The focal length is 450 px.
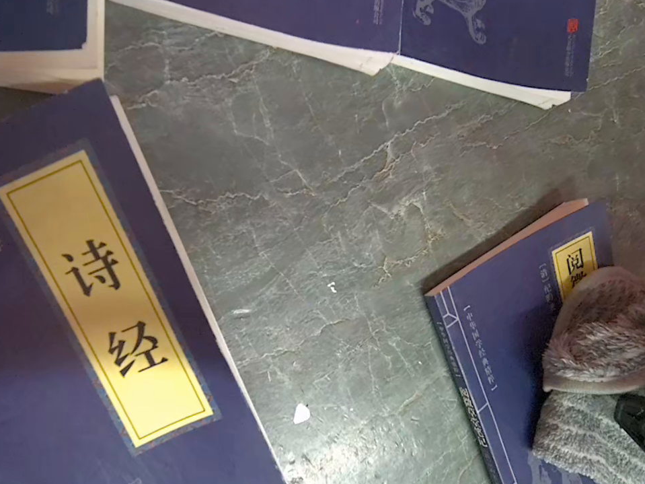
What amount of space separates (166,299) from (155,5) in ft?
0.393

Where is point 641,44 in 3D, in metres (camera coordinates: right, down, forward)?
(0.230, -0.133, 0.352)

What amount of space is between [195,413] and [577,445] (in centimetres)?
22.5

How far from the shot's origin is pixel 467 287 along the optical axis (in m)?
0.251

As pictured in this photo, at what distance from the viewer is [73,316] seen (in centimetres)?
14.1

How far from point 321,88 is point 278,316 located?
10.7 centimetres

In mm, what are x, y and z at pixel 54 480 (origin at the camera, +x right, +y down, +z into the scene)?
(-90, 75, 143)

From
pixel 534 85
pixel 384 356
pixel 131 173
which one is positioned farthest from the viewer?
pixel 534 85

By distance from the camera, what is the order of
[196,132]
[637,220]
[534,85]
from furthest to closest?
[637,220] → [534,85] → [196,132]

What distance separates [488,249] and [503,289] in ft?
0.080

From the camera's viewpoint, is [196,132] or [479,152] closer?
[196,132]

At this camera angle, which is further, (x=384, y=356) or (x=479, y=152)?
(x=479, y=152)

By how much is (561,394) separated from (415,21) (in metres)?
0.210

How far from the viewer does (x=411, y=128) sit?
25.4 cm

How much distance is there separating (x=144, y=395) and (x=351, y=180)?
5.43 inches

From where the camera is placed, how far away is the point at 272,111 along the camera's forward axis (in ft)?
0.714

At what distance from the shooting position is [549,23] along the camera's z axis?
279 millimetres

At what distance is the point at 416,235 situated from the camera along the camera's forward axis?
0.825 ft

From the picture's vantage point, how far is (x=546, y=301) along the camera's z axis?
10.99 inches

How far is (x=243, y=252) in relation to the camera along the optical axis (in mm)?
206

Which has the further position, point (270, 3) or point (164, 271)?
point (270, 3)

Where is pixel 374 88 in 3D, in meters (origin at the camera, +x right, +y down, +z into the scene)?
(0.027, -0.074, 0.245)

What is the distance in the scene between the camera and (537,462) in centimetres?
27.1
